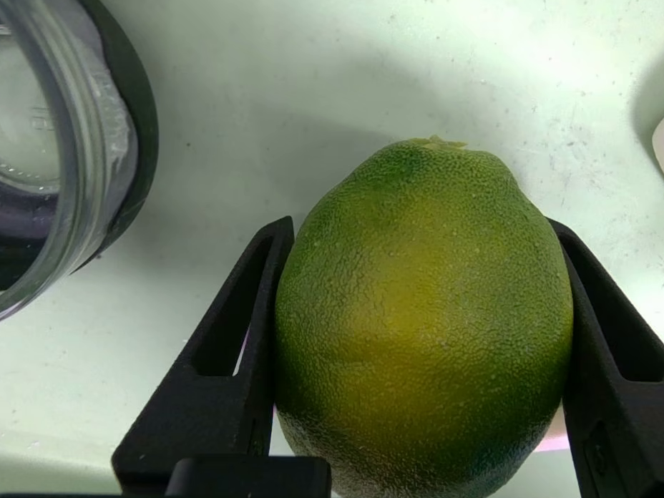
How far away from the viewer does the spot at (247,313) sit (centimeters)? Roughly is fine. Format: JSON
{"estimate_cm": 10}
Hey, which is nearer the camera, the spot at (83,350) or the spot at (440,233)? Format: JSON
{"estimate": "spot at (440,233)"}
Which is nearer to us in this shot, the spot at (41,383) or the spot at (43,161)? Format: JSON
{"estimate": "spot at (43,161)"}
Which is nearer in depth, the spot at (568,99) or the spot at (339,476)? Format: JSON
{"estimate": "spot at (339,476)"}
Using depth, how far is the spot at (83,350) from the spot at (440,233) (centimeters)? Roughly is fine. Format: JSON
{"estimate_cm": 12}
